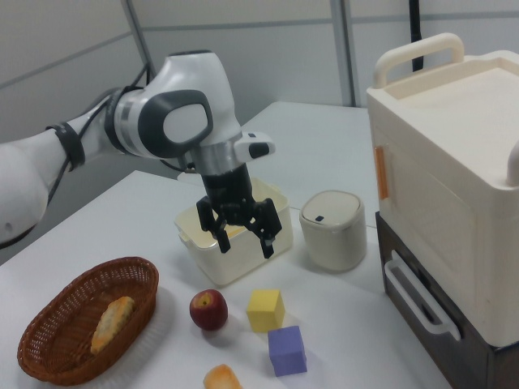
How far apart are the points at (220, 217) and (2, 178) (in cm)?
36.8
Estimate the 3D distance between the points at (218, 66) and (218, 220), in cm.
25.8
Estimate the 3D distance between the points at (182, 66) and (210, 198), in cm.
21.3
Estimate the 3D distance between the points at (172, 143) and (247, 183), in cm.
16.8
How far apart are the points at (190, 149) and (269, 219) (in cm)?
16.4
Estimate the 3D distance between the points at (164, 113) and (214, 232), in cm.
27.8
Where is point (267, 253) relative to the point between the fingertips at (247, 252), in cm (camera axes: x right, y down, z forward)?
3.3, -0.3, -3.8
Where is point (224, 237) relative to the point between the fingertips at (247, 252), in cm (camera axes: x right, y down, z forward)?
-4.2, -2.5, 1.4
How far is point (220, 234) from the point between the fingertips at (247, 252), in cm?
5.6
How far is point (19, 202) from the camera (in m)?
0.526
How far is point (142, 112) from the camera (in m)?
0.638
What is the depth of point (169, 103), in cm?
64.5
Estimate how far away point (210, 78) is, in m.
0.692
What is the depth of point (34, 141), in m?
0.635
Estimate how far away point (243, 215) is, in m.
0.795
